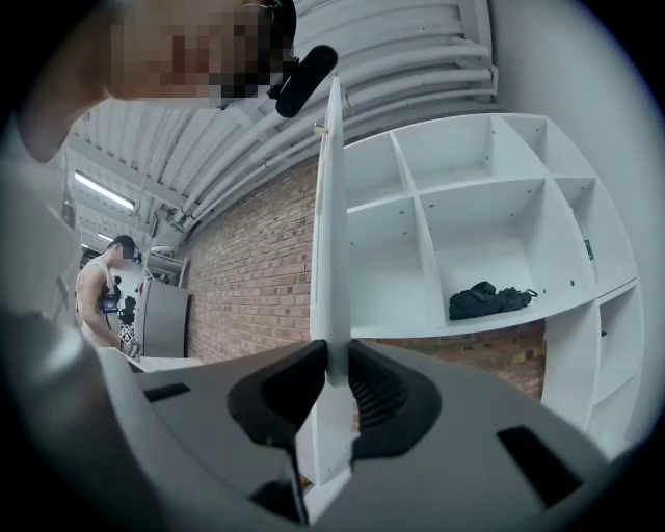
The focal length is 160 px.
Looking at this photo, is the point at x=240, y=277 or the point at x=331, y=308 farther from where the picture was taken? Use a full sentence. Between the point at x=240, y=277 and the point at x=331, y=308, the greater distance from the camera belongs to the point at x=240, y=277.
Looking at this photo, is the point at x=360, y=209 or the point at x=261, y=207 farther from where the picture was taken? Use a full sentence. Between the point at x=360, y=209 and the point at x=261, y=207, the greater distance from the camera belongs to the point at x=261, y=207.
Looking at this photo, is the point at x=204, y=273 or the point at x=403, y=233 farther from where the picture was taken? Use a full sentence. Between the point at x=204, y=273 and the point at x=403, y=233, the greater distance from the camera belongs to the point at x=204, y=273.
